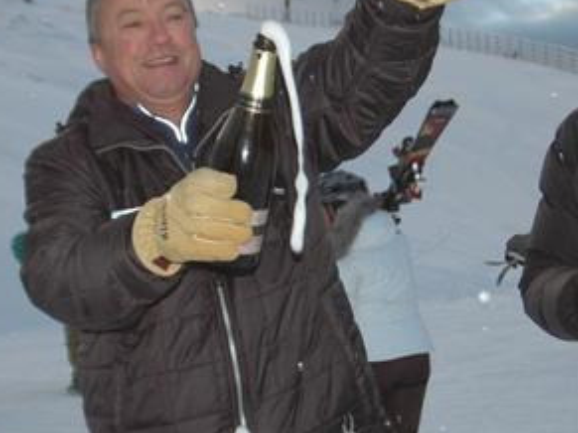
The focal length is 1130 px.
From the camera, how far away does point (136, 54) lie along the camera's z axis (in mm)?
2860

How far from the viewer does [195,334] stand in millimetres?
2684

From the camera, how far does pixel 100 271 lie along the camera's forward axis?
8.04ft

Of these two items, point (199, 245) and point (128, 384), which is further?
point (128, 384)

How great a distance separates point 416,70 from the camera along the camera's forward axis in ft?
9.79

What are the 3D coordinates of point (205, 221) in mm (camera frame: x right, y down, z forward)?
(-163, 10, 2209)

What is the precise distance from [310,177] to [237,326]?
482mm

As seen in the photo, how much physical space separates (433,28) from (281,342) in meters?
0.92

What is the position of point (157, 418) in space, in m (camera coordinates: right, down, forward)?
(-0.31, 0.48, 2.69)

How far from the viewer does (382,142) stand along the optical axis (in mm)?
33864

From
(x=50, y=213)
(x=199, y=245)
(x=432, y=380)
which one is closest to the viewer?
(x=199, y=245)

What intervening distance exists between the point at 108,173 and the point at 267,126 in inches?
15.9

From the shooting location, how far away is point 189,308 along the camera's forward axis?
106 inches

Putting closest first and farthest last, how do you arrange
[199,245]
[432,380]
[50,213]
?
[199,245]
[50,213]
[432,380]

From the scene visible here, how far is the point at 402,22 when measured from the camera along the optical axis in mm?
2882

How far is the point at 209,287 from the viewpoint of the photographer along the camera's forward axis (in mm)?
2701

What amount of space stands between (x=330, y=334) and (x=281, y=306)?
170 mm

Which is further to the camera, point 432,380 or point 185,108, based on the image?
point 432,380

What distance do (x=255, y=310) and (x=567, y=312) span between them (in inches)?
33.1

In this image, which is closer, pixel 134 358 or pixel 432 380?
pixel 134 358

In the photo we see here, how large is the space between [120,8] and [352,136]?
27.1 inches

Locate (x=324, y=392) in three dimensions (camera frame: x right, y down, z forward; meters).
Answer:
(0.09, 0.43, 2.79)

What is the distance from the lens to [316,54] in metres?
3.06
